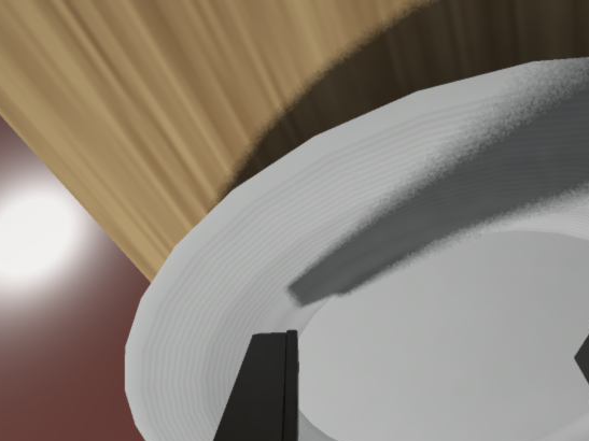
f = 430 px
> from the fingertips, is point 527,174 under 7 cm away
yes
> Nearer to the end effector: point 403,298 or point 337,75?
point 403,298
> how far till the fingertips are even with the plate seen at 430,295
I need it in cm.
1.3
